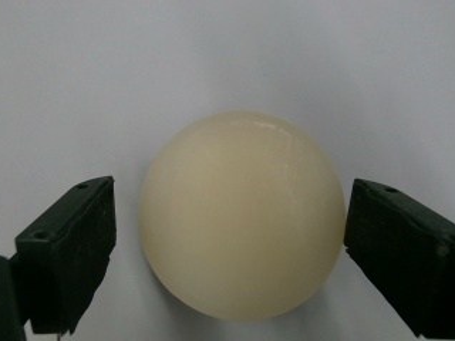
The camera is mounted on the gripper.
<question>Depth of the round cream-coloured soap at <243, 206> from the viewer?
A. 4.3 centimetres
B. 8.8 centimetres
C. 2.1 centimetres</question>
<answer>B</answer>
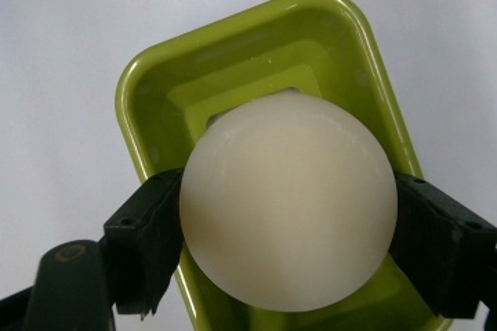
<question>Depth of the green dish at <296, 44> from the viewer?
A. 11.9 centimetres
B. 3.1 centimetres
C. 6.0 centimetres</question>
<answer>A</answer>
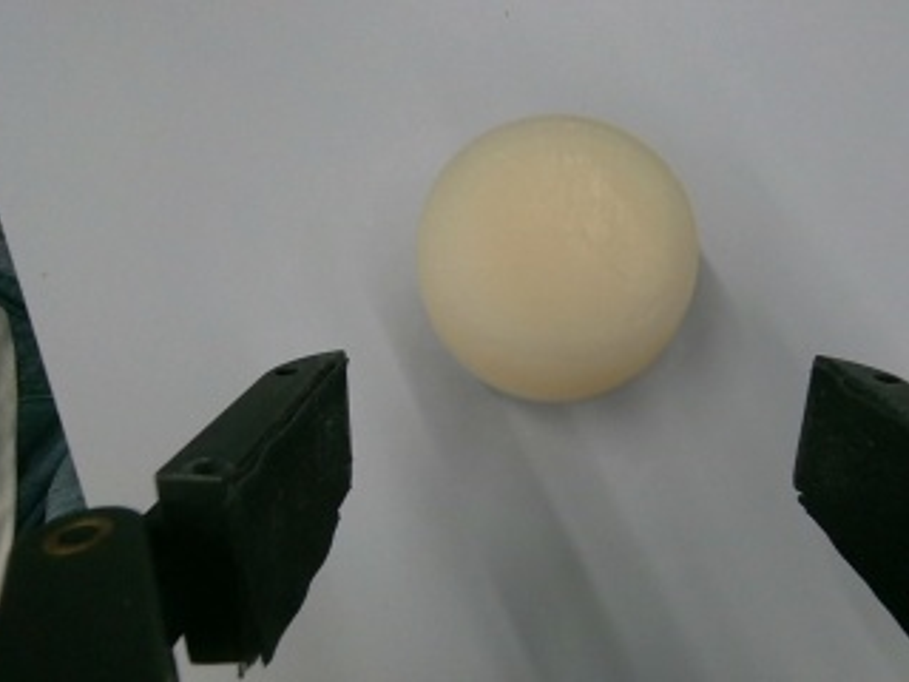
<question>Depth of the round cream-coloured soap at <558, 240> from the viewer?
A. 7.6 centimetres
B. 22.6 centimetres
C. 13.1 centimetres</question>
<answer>C</answer>
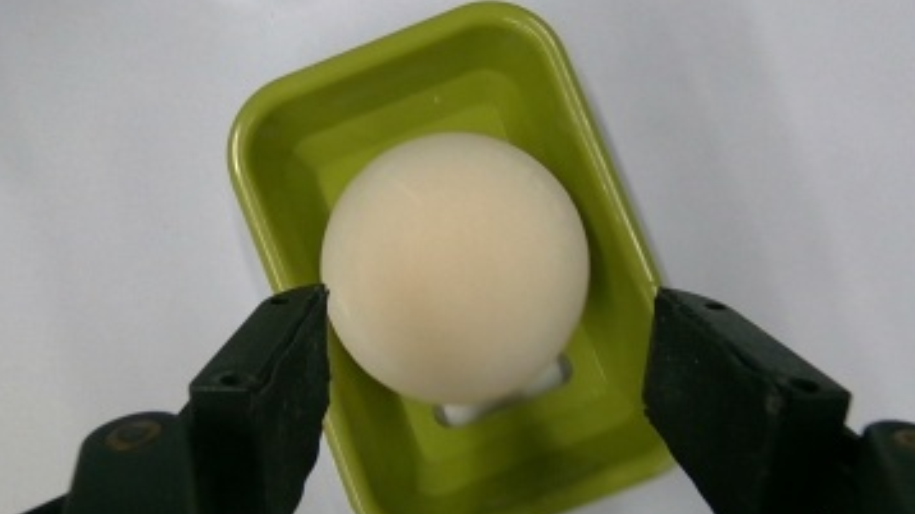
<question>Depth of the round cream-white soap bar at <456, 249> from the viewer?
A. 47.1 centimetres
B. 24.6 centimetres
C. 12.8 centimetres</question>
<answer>C</answer>
